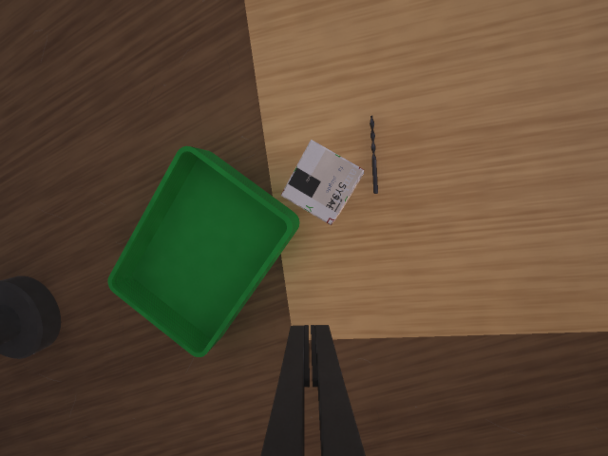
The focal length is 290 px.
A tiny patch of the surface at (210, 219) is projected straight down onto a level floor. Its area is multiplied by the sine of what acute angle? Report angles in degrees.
90°
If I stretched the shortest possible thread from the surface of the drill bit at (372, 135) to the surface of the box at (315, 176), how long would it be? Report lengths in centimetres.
0.8 centimeters
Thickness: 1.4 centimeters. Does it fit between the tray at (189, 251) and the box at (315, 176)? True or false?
True
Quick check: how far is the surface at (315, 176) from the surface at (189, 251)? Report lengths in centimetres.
17.4 centimeters
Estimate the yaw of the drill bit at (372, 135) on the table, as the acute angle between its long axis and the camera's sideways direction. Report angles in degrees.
85°
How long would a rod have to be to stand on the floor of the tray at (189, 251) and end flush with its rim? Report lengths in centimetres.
2.7 centimeters
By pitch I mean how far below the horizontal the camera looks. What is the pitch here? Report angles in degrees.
77°
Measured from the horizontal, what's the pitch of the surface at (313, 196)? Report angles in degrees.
0°
